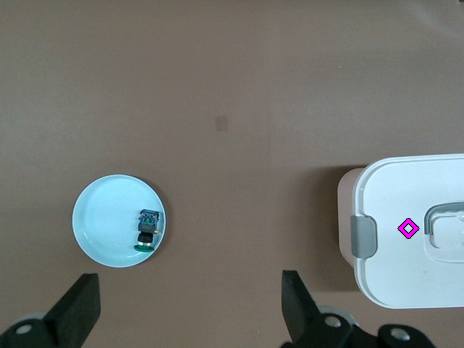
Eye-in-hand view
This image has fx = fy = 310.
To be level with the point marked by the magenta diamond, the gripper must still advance 29.8 cm.
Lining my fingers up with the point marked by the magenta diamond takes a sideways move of 31.0 cm right.
